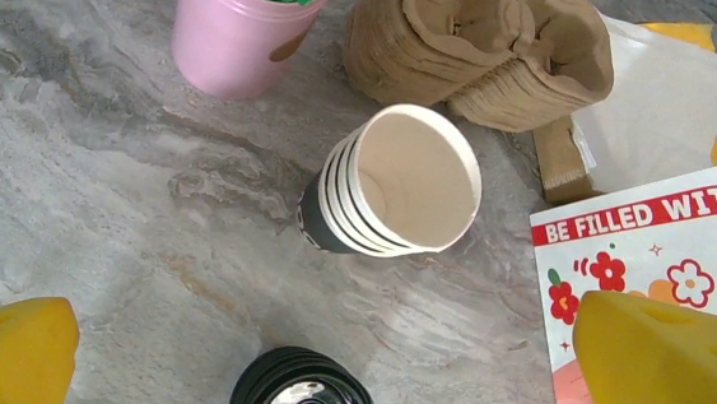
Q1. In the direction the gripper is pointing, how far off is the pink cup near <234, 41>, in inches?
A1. 11.0 in along the approach axis.

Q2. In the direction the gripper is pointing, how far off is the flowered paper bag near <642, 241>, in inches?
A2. 10.0 in along the approach axis.

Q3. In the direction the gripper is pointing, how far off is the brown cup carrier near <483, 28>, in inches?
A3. 13.2 in along the approach axis.

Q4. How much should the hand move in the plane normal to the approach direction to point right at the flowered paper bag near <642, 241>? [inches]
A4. Move 10.1 in right and 6.9 in down.

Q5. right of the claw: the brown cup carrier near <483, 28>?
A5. yes

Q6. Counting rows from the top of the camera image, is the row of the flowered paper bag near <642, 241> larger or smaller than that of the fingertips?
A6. The row number is smaller for the flowered paper bag near <642, 241>.

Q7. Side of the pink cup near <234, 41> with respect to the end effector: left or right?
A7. Pretty sure it's left.

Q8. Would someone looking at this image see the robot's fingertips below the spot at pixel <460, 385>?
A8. No.

